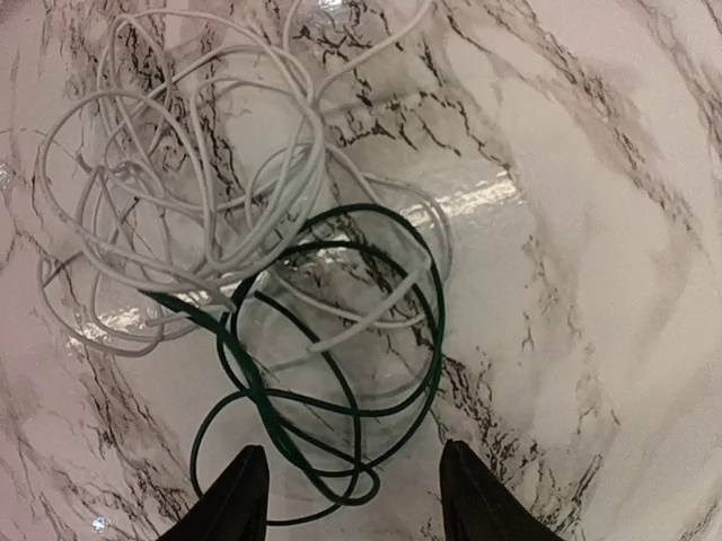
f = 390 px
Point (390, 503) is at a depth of 116 mm.
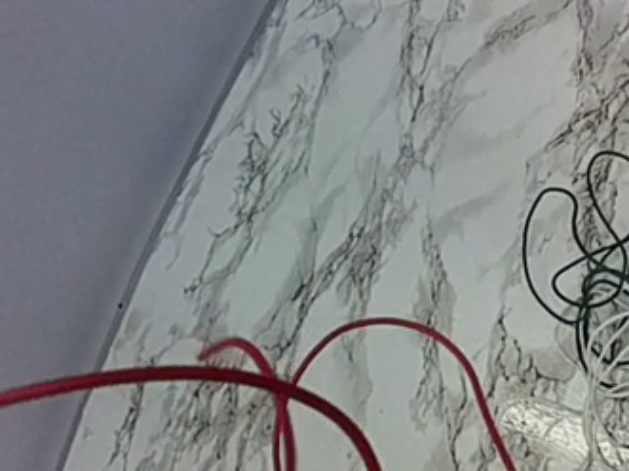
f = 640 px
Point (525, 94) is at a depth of 390 mm.
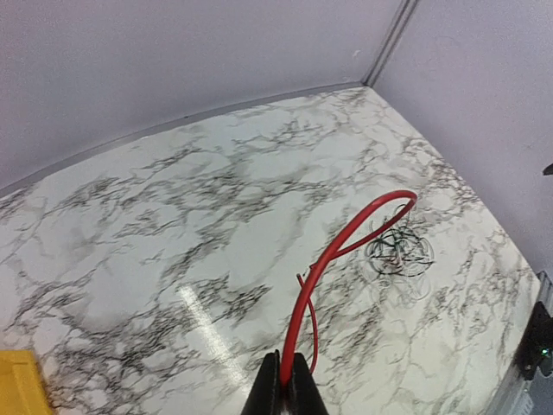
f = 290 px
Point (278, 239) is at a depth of 407 mm.
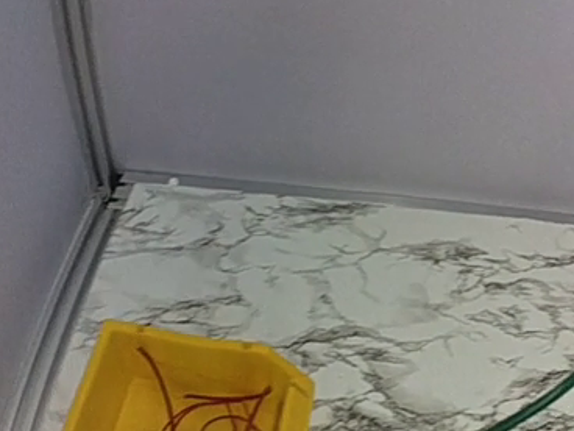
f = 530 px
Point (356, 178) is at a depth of 655 mm.
